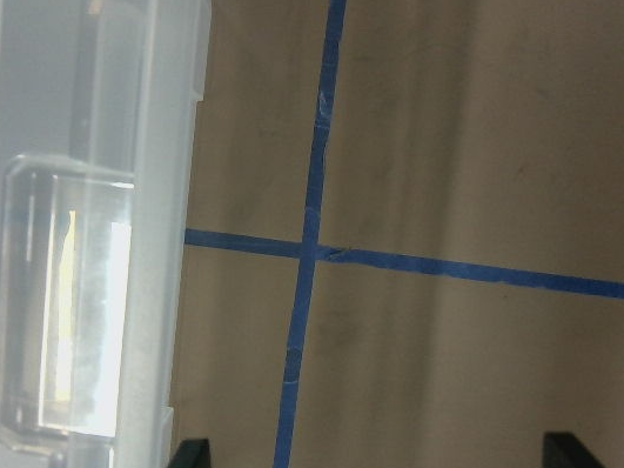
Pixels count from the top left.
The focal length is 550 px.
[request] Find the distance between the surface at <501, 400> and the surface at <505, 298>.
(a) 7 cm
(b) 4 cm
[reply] a
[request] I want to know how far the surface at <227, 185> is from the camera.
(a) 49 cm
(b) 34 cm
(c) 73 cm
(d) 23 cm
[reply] b
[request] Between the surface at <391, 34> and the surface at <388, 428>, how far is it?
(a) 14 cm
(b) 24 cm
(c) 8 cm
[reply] b
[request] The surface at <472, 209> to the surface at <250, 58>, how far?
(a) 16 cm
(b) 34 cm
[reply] a
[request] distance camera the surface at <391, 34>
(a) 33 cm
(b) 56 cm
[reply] a
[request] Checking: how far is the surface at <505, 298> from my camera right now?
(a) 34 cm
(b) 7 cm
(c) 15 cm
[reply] a
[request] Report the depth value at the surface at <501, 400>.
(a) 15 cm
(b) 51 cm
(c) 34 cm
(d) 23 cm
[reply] c
